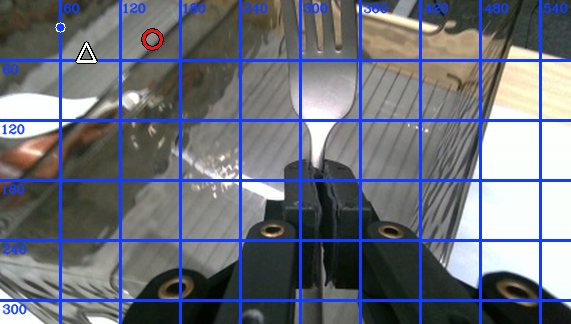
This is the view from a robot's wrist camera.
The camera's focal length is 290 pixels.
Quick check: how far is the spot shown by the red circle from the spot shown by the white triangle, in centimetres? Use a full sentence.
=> The spot shown by the red circle and the spot shown by the white triangle sit about 6.5 centimetres from each other.
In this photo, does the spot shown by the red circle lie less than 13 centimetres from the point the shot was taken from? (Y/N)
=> N
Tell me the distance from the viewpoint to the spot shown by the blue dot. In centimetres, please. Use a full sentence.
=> Looking through the camera, the spot shown by the blue dot is about 27.7 centimetres away.
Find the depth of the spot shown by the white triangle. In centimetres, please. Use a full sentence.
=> Judging by eye, the spot shown by the white triangle is 27.9 centimetres from the camera.
